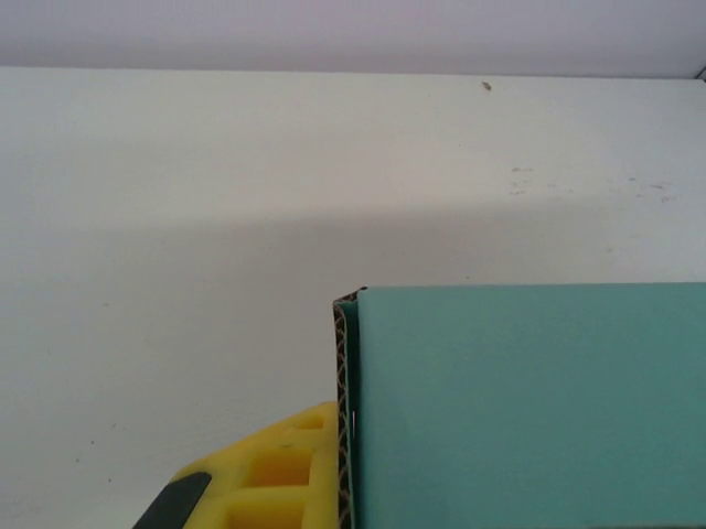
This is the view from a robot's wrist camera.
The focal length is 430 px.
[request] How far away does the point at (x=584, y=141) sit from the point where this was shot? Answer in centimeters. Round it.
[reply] Roughly 42cm from the viewpoint.
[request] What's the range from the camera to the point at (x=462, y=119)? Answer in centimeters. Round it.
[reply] Roughly 40cm.
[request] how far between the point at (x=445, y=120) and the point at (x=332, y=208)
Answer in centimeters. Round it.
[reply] Somewhere around 16cm.
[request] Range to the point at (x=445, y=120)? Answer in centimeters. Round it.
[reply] 39cm from the camera.
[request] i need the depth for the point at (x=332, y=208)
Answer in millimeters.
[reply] Depth: 307mm.
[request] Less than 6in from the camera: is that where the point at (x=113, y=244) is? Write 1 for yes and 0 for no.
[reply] 0
